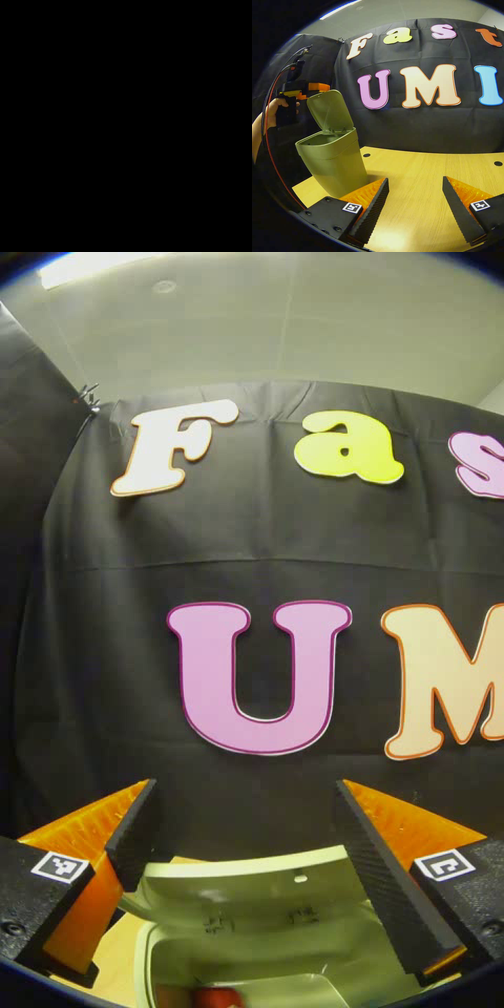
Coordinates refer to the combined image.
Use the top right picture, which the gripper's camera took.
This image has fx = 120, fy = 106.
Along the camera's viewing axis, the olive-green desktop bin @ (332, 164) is 32 centimetres out.
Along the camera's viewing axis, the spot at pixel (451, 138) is 58 centimetres out.
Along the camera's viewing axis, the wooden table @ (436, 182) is 40 centimetres out.
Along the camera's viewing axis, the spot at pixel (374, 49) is 74 centimetres out.
